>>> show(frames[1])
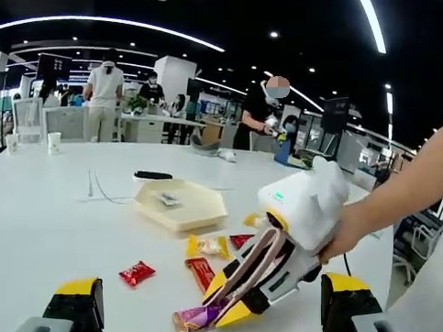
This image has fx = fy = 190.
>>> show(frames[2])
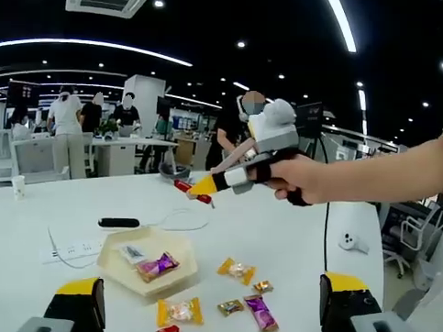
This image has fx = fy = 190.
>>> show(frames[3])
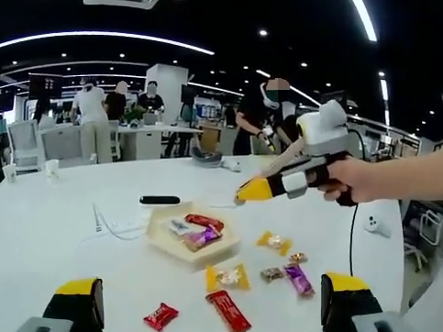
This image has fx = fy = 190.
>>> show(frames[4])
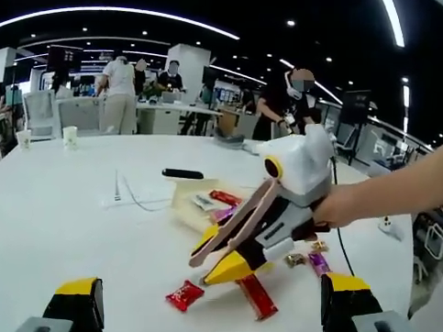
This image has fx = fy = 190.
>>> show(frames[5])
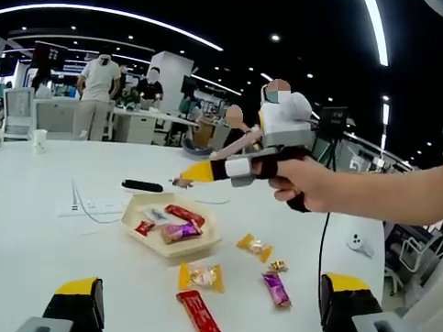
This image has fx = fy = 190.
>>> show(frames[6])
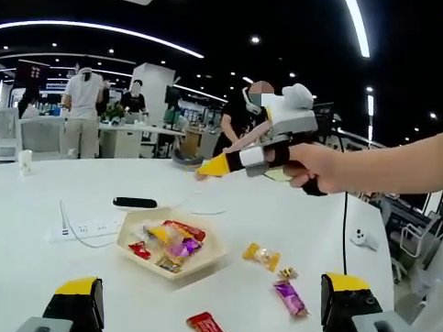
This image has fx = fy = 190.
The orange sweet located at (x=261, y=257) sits 36.4 centimetres from the camera.
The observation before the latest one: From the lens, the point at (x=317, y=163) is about 23.8 centimetres away.
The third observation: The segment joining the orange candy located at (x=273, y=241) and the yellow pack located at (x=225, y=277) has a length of 17.2 centimetres.
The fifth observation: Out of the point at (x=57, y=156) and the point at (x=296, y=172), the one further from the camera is the point at (x=57, y=156).
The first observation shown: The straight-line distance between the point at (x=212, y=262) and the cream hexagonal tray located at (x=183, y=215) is 14.5 centimetres.
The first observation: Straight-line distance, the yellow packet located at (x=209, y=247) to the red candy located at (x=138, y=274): 12.9 centimetres.
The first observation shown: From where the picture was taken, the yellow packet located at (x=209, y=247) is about 30.4 centimetres away.
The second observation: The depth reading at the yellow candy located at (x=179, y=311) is 23.1 centimetres.
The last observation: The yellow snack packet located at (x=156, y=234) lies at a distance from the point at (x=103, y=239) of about 11.1 centimetres.
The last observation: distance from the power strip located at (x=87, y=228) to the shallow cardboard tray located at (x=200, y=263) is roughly 24.7 centimetres
